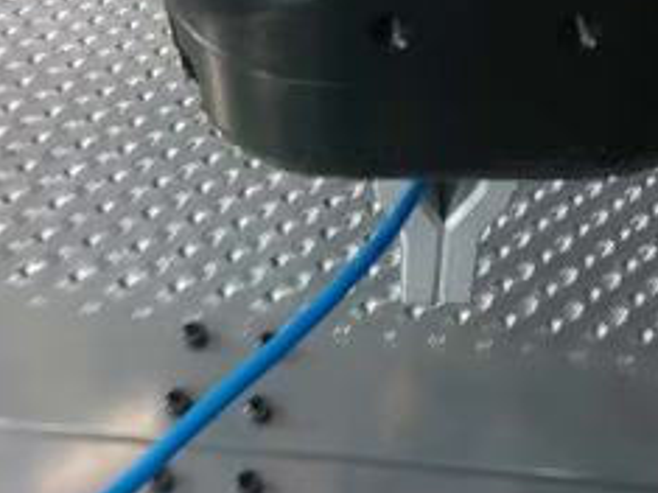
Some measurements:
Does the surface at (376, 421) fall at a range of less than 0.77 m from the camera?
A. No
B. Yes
B
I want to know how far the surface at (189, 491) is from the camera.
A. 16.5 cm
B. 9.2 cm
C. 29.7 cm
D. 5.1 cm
C
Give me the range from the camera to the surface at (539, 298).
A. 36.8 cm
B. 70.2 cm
A
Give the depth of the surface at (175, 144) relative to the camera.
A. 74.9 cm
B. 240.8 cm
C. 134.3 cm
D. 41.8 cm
D
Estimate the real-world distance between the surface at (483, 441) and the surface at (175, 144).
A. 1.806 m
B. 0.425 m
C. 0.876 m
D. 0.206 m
D
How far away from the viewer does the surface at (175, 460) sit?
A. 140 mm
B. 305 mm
B
